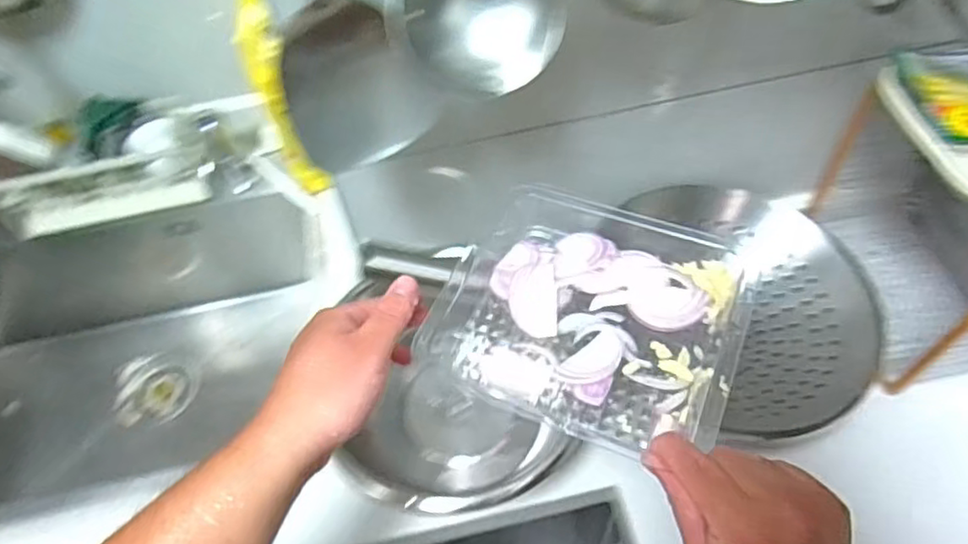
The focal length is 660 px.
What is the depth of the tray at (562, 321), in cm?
44.5
